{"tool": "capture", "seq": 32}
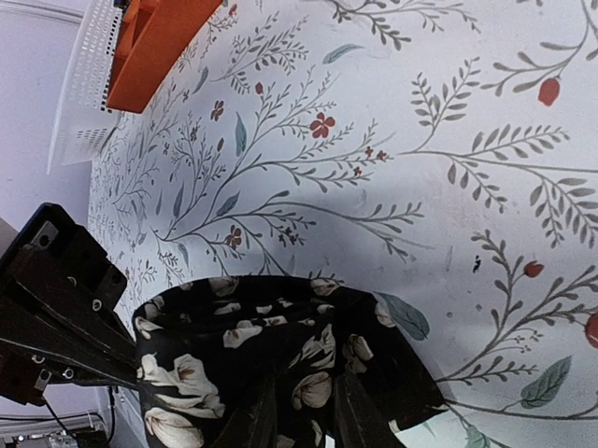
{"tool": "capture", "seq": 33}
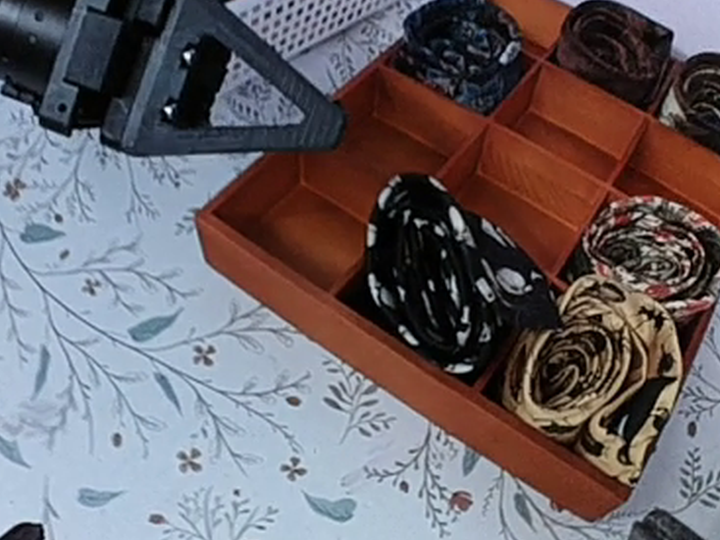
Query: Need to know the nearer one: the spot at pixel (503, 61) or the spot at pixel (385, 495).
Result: the spot at pixel (385, 495)
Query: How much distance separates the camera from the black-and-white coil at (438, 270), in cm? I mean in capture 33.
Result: 33.0 centimetres
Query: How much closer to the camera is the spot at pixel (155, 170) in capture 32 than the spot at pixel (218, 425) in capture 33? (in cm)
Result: 5.0 centimetres
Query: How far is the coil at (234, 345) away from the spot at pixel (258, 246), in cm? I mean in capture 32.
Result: 10.0 centimetres
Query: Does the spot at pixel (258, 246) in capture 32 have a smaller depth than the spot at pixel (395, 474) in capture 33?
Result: yes
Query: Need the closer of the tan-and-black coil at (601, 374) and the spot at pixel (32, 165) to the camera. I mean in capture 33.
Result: the tan-and-black coil at (601, 374)
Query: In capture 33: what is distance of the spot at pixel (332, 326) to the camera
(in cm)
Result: 34.8 centimetres
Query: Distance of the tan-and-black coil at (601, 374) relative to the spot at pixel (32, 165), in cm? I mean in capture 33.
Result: 39.5 centimetres
